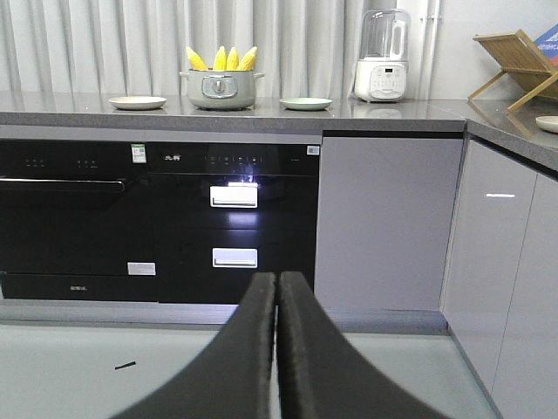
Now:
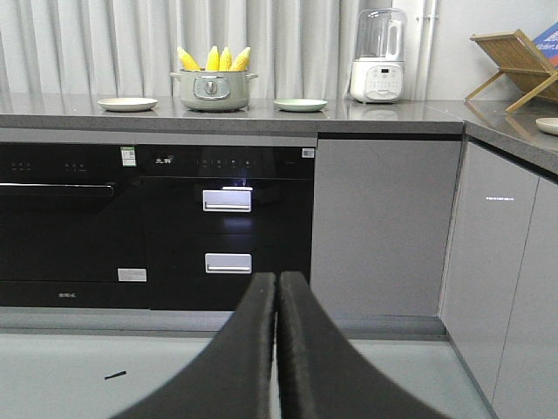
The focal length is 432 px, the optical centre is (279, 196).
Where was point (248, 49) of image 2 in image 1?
[254, 49]
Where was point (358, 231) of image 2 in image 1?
[362, 227]
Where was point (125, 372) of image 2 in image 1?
[134, 362]
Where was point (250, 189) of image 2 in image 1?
[256, 186]
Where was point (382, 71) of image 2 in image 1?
[386, 70]
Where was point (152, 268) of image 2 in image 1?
[160, 262]
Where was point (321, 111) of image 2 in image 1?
[326, 109]
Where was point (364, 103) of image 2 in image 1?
[369, 102]
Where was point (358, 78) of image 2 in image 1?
[363, 77]
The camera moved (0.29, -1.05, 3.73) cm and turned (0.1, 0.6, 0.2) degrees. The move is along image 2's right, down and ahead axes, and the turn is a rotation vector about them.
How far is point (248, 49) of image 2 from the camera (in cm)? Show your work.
Same point in image 1: (254, 49)
Lens distortion: small
Corrected for the turn = (254, 49) rotated by (-0.1, -0.6, -0.2) degrees = (249, 50)
Disparity in x = 249 − 248 = 1 px, too small to triangulate
Depth ≈ 151.7 cm
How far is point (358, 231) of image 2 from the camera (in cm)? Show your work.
Same point in image 1: (362, 227)
Lens distortion: small
Corrected for the turn = (362, 227) rotated by (-0.1, -0.6, -0.2) degrees = (357, 227)
Disparity in y = 227 − 231 = -4 px, too small to triangulate
Depth ≈ 148.7 cm
